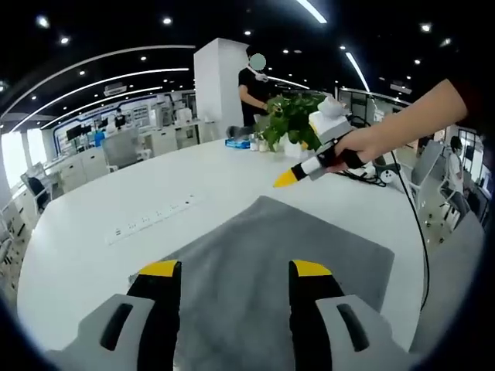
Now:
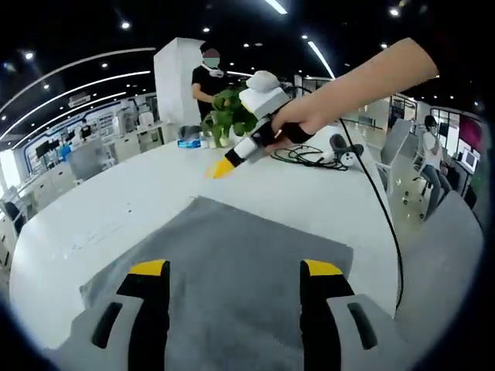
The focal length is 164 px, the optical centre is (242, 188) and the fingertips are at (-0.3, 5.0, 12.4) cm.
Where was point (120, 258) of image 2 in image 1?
[182, 250]
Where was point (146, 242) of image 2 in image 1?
[216, 234]
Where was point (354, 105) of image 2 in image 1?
[404, 141]
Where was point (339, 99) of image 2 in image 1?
[392, 135]
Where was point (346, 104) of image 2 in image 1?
[397, 140]
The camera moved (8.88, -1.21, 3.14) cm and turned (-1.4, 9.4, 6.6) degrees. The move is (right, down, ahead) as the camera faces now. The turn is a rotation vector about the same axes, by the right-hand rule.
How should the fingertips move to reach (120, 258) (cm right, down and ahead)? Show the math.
Match in image 1: (182, 250)
Lens distortion: too large to triangulate
Depth by eye ≈ 22.4 cm
Right of the camera ≈ -22.9 cm
Down from the camera ≈ 13.1 cm
From the fingertips = (right, down, depth) − fingertips = (-22.9, 13.1, 22.4) − (-0.3, 5.0, 12.4) = (-22.6, 8.1, 10.0) cm
If I closed now, would that point be between the fingertips? no
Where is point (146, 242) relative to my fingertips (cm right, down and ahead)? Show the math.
Match in image 1: (216, 234)
Lens distortion: too large to triangulate
Depth by eye ≈ 26.6 cm
Right of the camera ≈ -18.5 cm
Down from the camera ≈ 10.3 cm
From the fingertips = (right, down, depth) − fingertips = (-18.5, 10.3, 26.6) − (-0.3, 5.0, 12.4) = (-18.2, 5.3, 14.2) cm
If I closed now, would that point be between the fingertips? no
